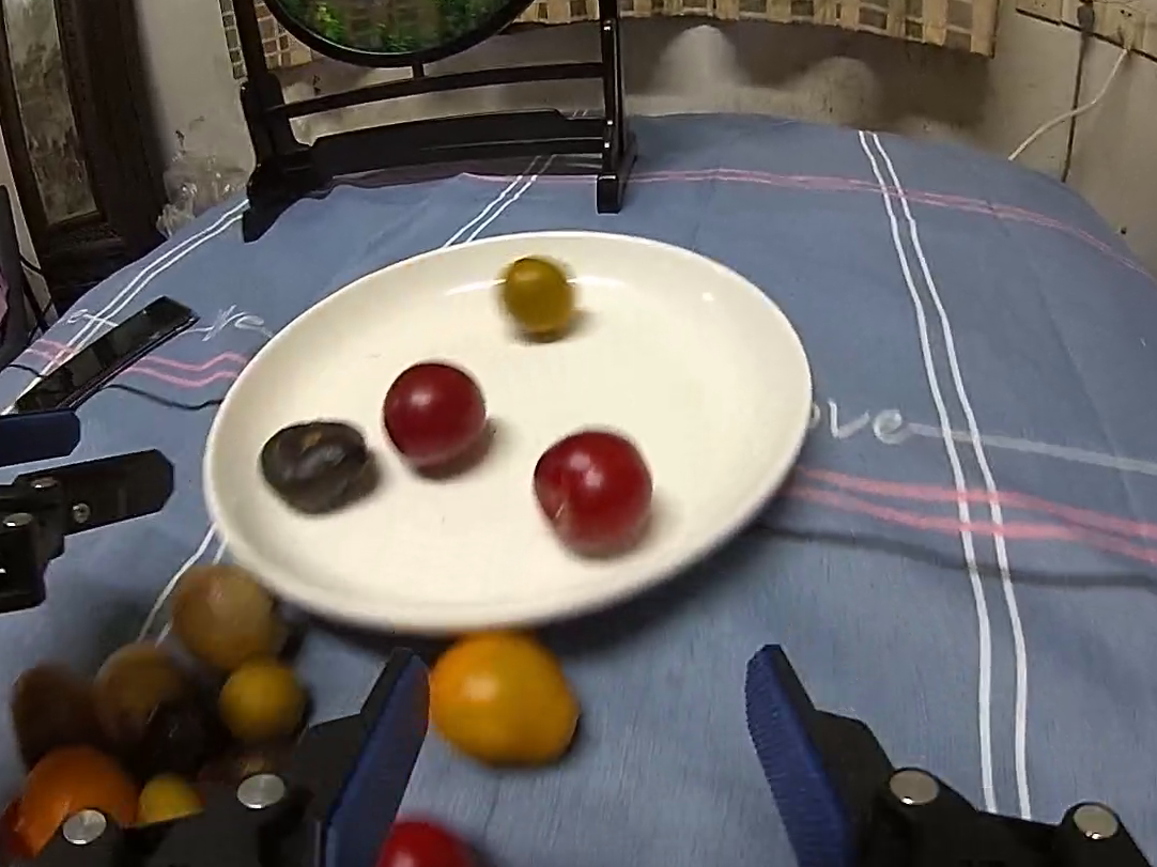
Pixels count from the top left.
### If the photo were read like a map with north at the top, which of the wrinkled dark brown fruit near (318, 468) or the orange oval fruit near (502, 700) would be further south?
the orange oval fruit

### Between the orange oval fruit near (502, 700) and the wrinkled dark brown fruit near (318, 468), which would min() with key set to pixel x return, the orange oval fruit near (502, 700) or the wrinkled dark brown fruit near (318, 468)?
the wrinkled dark brown fruit

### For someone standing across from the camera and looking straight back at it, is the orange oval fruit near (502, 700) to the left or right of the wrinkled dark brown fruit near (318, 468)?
left

